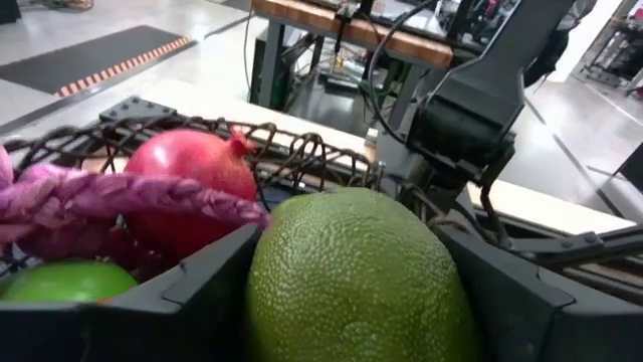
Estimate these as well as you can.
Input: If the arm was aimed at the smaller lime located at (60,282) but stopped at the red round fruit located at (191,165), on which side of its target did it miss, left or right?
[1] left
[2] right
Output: [2] right
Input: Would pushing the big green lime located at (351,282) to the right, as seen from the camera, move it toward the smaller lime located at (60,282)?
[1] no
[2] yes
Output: [1] no
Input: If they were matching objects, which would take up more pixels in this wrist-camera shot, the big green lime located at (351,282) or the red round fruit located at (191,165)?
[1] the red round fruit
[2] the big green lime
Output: [2] the big green lime
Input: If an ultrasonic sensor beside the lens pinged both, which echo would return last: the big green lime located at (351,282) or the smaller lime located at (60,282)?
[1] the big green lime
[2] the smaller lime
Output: [2] the smaller lime
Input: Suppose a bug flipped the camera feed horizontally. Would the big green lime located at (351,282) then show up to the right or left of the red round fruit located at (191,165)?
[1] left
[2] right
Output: [1] left
